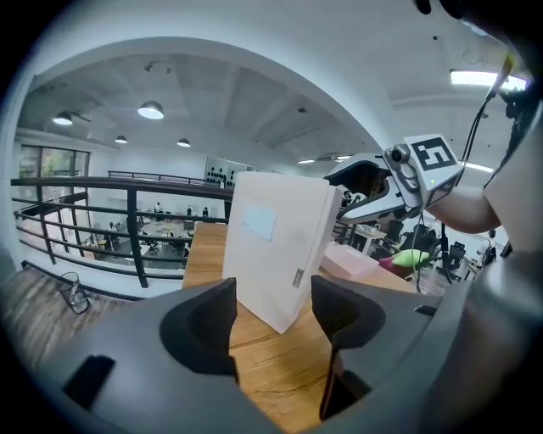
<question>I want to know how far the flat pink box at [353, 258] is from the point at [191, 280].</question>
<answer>67.7 centimetres</answer>
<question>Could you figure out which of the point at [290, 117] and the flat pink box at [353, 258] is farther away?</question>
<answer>the point at [290, 117]</answer>
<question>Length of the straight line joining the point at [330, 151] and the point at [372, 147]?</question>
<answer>389.6 centimetres</answer>
